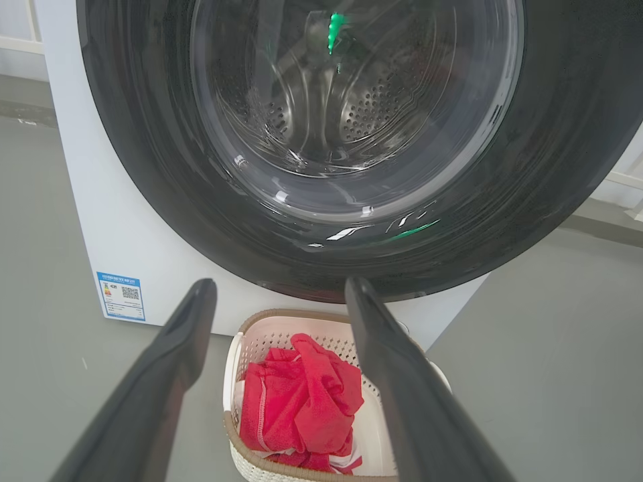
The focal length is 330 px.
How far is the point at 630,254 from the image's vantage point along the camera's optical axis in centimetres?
137.5

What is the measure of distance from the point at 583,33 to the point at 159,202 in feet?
1.502

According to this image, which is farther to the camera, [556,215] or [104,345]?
[104,345]

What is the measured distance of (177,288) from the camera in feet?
1.726

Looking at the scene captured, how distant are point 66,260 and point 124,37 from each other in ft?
1.864

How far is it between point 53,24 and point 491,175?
49.8 cm

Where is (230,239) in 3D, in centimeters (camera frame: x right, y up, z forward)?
(-11.9, 0.1, 42.0)

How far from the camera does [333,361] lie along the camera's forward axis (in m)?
0.447

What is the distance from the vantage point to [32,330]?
0.526 metres

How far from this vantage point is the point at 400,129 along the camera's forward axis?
436mm

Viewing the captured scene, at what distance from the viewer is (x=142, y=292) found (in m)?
0.529

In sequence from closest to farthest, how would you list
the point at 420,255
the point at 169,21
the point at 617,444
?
1. the point at 169,21
2. the point at 420,255
3. the point at 617,444

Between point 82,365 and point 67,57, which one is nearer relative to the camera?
point 67,57

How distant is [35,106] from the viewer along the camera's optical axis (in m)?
0.940

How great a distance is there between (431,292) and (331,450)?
0.225 metres

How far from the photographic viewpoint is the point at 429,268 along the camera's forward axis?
422 millimetres

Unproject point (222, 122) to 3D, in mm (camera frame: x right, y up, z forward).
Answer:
(-122, 145, 391)

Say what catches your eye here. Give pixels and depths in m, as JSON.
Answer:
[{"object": "steel drum", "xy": [333, 101], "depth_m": 0.420}, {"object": "basket", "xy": [259, 335], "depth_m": 0.519}, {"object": "door", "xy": [555, 167], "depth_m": 0.346}]
